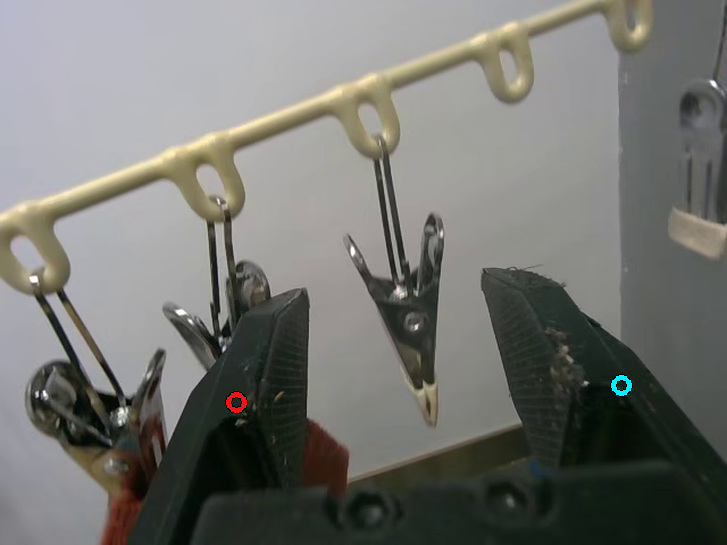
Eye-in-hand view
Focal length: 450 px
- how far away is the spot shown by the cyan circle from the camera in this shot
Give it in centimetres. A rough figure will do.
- approx. 6 centimetres
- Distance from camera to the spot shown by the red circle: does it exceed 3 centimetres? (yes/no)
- yes
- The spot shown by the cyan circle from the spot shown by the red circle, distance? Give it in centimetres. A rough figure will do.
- approx. 6 centimetres
